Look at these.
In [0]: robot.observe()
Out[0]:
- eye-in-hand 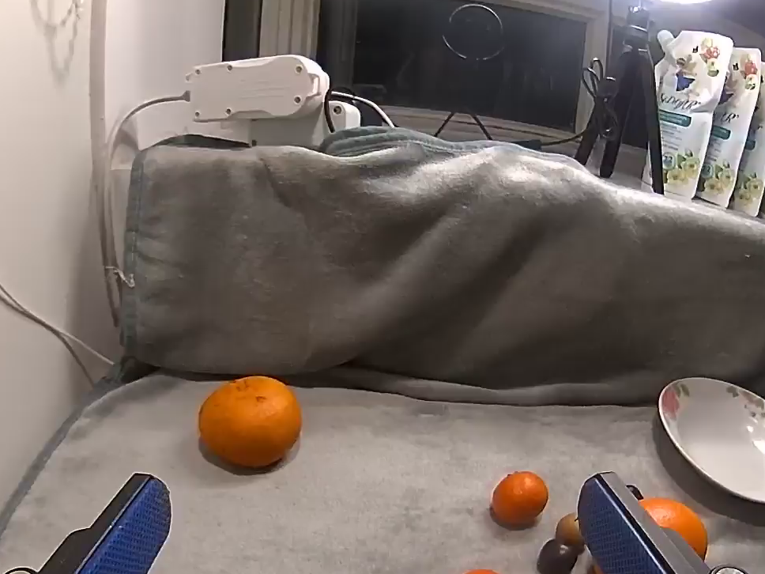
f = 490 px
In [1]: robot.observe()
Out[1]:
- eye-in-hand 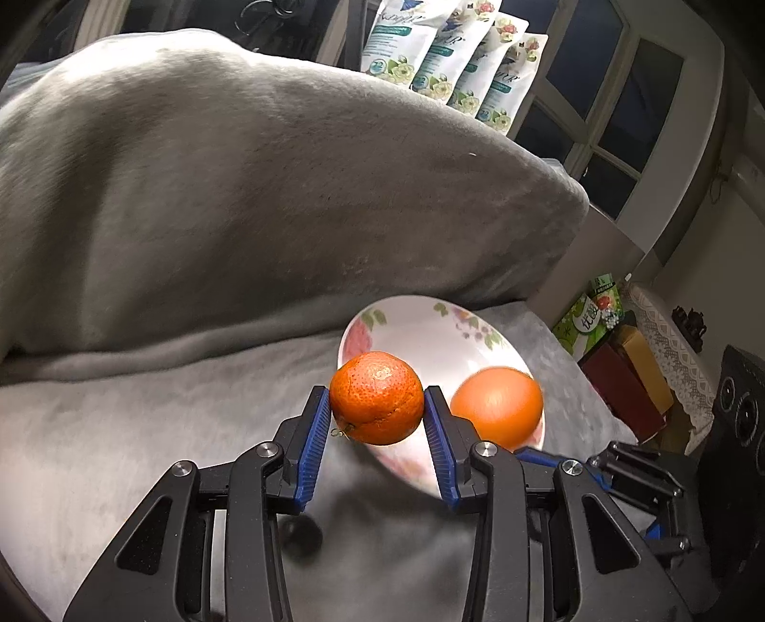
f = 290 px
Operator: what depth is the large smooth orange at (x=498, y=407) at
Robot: Approx. 16.8 cm
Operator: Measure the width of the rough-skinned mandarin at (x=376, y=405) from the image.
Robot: Approx. 3.7 cm
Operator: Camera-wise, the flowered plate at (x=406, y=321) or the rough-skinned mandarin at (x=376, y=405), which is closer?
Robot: The rough-skinned mandarin
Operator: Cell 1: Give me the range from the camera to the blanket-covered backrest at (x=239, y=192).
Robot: Approx. 12.2 cm
